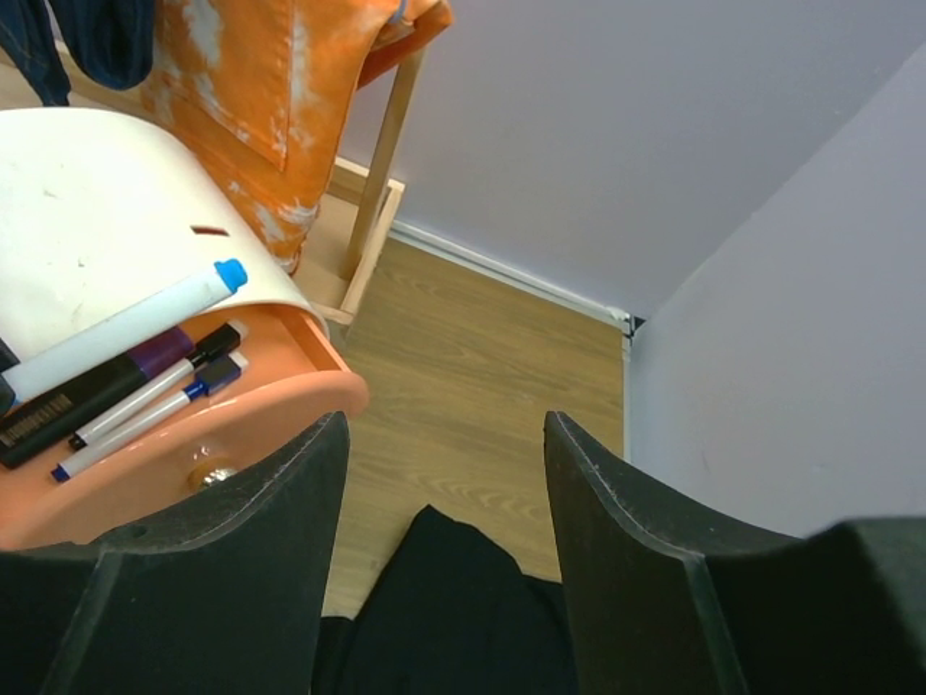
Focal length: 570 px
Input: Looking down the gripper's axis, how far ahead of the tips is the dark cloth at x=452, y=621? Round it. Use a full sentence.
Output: The dark cloth at x=452, y=621 lies ahead of the gripper tips, along the gripper axis, by 5 centimetres.
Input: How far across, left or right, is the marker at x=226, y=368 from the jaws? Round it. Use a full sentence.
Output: The side-to-side move that centers the gripper on the marker at x=226, y=368 is 13 centimetres left.
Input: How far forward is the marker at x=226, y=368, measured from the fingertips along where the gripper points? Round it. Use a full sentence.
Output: Counting only the direction the gripper points, the marker at x=226, y=368 is ahead of the jaw tips by 12 centimetres.
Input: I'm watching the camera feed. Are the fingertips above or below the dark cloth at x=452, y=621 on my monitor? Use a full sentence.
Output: In the photo, the fingertips are above the dark cloth at x=452, y=621.
